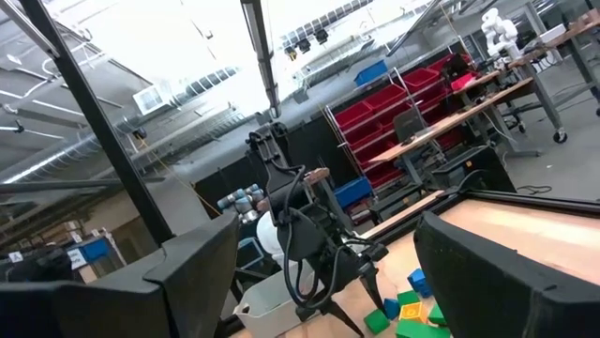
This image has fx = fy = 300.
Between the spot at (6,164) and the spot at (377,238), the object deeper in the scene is the spot at (6,164).
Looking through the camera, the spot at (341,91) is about 501 cm away.
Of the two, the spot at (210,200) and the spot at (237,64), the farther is the spot at (210,200).
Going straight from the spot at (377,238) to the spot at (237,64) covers 349 cm.
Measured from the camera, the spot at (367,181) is 373 cm away.
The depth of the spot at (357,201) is 375 cm.
